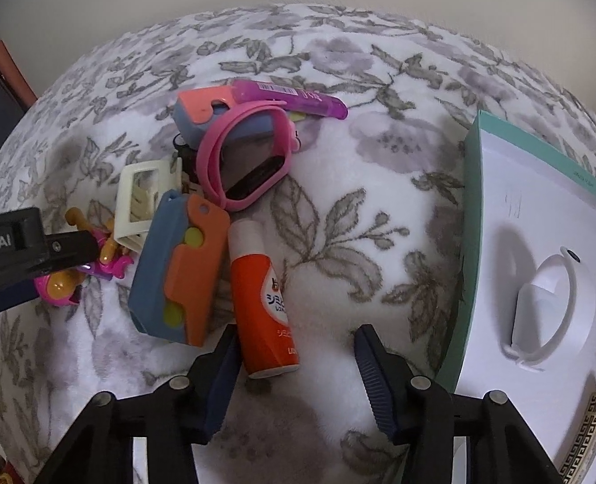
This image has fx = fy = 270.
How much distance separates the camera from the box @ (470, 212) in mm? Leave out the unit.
129
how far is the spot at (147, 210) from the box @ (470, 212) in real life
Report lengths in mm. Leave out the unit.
177
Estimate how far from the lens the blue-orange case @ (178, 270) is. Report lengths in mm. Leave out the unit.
114
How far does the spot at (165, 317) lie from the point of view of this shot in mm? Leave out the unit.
106
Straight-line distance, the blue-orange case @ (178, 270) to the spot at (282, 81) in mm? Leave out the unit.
176
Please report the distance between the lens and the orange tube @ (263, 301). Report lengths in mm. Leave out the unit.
111
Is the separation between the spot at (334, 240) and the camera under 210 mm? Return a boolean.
true
